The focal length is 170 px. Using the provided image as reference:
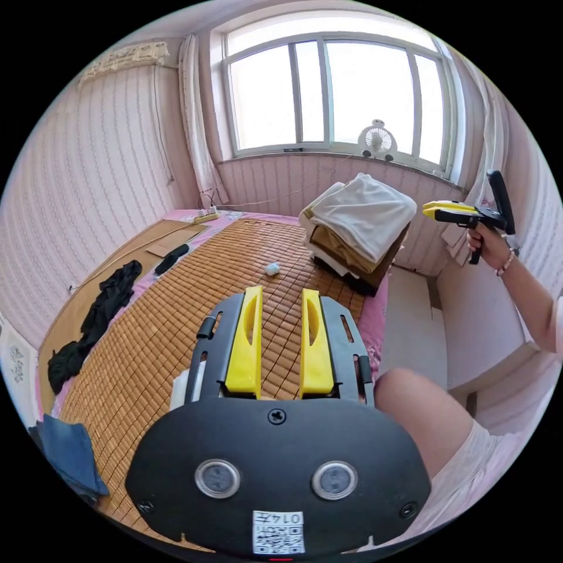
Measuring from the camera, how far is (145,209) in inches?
51.89

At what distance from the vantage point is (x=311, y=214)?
0.537 metres

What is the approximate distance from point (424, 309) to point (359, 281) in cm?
113.3

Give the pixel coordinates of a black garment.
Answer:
(97,307)

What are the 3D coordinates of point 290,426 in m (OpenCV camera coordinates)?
(0.002, 0.046, 0.043)

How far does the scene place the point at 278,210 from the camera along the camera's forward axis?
5.585 feet

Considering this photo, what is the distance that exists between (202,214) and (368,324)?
1391 millimetres

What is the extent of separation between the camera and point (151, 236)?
3.994 feet

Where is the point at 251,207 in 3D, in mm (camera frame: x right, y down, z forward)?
(-379, -946, 1830)

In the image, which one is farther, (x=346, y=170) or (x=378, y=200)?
(x=346, y=170)

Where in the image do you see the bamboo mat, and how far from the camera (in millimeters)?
[187,310], 600 millimeters

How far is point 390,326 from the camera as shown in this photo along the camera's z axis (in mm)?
1083

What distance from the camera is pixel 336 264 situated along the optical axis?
0.568m

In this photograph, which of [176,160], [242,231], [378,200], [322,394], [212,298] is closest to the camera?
[322,394]

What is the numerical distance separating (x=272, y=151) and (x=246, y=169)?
1.121 ft

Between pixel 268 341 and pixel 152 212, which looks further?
pixel 152 212

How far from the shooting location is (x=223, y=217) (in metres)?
1.218

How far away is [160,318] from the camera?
1.889 ft

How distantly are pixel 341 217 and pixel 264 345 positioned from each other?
0.459 meters

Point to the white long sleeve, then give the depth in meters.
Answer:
(369, 212), 0.429 meters

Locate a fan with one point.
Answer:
(377, 140)
